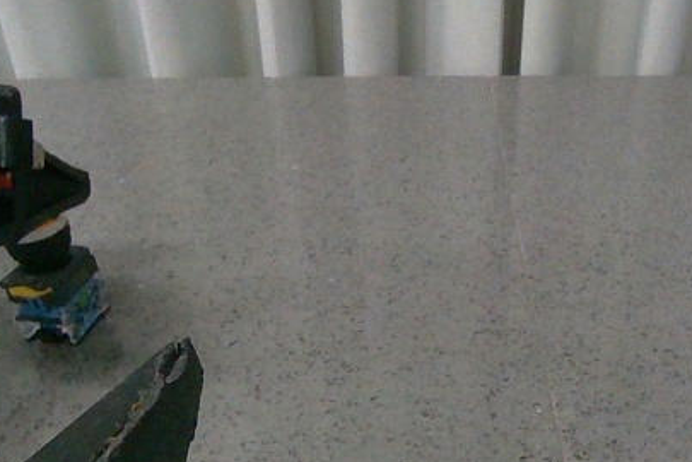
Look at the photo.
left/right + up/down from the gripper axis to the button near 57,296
left: 0.174 metres and down: 0.133 metres

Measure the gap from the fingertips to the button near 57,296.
0.286 metres

